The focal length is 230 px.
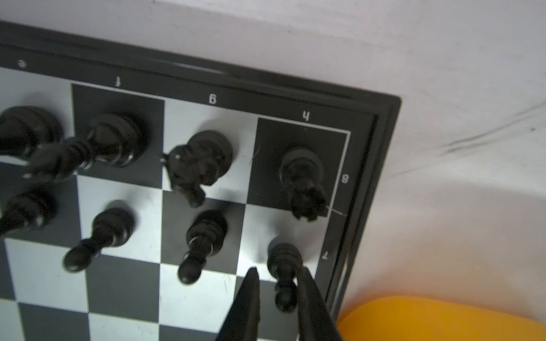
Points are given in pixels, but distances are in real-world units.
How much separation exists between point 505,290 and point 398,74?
13.5 centimetres

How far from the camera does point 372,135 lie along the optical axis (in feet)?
0.28

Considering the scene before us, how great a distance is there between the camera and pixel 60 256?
0.364 ft

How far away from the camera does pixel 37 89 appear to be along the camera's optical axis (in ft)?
0.28

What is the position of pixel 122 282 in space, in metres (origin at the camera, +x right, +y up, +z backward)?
(-0.072, -0.050, -0.115)

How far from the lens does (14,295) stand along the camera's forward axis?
0.394 ft

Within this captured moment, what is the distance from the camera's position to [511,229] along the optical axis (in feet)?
0.40

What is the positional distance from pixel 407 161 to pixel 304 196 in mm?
73

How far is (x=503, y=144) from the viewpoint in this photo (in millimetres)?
106

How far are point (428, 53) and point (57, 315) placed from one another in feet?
0.70

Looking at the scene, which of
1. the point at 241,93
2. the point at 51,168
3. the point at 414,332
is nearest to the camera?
the point at 51,168

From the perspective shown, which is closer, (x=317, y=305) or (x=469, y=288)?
(x=317, y=305)

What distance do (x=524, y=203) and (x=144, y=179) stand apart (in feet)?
0.60

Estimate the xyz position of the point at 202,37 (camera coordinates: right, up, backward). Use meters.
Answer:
(-0.030, 0.054, -0.094)

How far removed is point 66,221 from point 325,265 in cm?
11.8

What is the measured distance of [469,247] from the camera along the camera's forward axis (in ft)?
0.41

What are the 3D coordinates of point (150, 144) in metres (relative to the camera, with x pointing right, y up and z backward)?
(-0.049, 0.010, -0.091)

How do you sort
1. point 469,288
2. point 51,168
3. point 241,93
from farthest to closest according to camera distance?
point 469,288 → point 241,93 → point 51,168

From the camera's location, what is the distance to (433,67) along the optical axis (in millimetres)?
96

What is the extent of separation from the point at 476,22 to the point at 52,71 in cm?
16.8

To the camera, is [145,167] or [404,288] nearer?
[145,167]

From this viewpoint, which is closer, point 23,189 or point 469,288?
point 23,189

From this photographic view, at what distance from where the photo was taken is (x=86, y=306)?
0.396 feet
